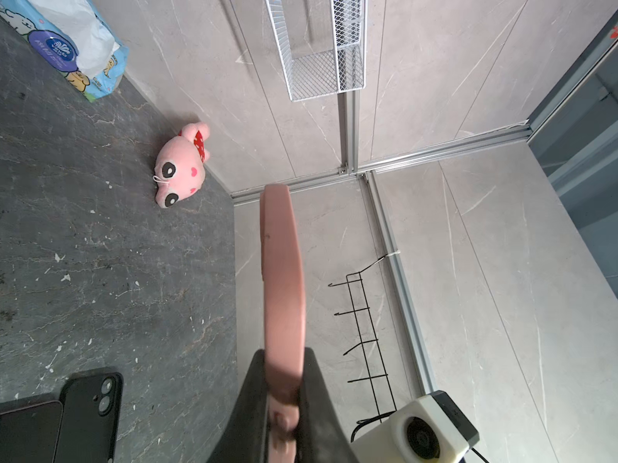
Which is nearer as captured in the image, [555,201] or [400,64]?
[400,64]

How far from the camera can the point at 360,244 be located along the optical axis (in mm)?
818

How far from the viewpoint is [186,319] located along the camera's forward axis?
19.84 inches

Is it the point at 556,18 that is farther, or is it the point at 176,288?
the point at 556,18

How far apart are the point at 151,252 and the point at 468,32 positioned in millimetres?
718

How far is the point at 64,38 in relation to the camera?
10.41 inches

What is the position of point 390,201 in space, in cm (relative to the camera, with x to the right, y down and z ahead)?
(25.0, -9.1, 84.1)

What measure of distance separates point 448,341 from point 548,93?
25.81 inches

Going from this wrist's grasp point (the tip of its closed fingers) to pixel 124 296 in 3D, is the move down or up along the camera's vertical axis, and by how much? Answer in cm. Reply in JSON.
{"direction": "down", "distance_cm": 4.4}

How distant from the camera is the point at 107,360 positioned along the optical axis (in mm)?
324

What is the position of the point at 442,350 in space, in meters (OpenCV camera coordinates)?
(0.328, 0.277, 0.699)

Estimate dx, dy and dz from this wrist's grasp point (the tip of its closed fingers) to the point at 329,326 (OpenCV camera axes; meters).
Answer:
(0.063, 0.204, 0.661)

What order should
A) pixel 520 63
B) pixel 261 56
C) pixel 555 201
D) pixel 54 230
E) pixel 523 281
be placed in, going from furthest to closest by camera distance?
pixel 555 201 → pixel 523 281 → pixel 520 63 → pixel 261 56 → pixel 54 230

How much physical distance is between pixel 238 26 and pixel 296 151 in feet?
1.181

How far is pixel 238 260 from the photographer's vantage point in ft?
2.831

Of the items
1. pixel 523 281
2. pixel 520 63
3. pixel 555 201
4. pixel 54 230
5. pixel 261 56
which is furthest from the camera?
pixel 555 201

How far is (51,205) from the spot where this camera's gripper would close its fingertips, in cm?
35.3

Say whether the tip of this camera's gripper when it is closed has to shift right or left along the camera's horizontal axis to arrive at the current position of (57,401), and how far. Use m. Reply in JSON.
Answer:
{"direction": "left", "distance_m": 0.250}

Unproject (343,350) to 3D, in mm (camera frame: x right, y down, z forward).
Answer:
(90, 301, 730)

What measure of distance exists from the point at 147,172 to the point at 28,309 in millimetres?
275

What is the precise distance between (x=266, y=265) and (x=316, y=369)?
35 mm

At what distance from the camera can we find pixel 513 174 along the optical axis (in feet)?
2.678

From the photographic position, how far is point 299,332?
70 mm

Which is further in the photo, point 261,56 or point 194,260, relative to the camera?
point 194,260

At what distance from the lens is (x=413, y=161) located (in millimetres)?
864

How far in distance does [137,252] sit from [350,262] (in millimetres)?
573

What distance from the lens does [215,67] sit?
1.599 feet
